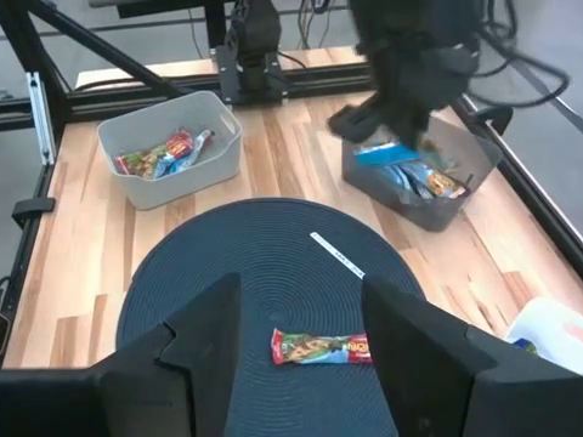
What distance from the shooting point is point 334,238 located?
562 millimetres

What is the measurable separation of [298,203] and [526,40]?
2.915m

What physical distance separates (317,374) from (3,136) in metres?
2.280

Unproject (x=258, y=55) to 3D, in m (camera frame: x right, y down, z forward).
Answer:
(-0.061, -0.293, 0.706)

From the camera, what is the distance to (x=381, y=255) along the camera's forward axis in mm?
546

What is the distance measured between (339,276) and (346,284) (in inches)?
0.59

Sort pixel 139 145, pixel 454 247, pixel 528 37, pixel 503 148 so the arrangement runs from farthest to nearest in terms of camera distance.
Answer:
pixel 528 37, pixel 503 148, pixel 139 145, pixel 454 247

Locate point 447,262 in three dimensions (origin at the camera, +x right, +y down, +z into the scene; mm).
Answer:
(209, 60, 544)

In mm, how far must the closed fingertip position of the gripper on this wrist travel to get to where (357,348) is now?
361

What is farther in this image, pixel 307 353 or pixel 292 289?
pixel 292 289

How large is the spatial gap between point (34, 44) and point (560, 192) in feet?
6.761

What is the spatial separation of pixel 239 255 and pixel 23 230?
1.079ft

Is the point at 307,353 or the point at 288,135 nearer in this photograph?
the point at 307,353

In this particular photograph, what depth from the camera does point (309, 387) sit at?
0.430 meters

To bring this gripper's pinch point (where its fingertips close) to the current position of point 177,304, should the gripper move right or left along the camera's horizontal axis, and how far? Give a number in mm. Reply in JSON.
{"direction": "left", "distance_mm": 147}

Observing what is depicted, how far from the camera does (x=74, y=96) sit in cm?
72.1

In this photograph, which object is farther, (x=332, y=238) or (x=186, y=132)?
(x=186, y=132)

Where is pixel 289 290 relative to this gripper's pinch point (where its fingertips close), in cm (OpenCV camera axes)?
(-0.6, 7.3, 39.6)

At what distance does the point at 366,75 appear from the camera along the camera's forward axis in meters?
0.808

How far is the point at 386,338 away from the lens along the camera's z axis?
9.0cm

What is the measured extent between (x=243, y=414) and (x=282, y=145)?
43.6 centimetres

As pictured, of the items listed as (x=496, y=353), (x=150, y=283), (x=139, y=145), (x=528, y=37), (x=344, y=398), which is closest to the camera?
(x=496, y=353)

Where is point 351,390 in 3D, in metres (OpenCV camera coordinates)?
(0.065, 0.187, 0.431)

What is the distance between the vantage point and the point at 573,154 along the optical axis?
2027 mm

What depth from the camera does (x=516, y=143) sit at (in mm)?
2072

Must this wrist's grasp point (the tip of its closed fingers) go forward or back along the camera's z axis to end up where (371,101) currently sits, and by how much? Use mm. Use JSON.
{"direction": "forward", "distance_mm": 335}

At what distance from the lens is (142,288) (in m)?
0.499
